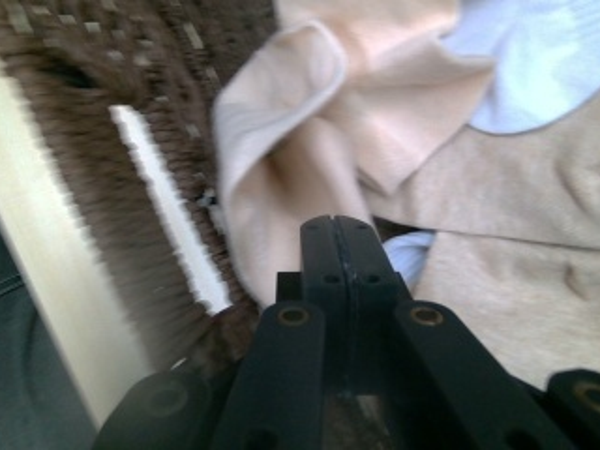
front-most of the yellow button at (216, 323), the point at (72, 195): Not in view
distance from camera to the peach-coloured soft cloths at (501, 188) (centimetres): 16
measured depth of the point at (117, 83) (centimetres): 13
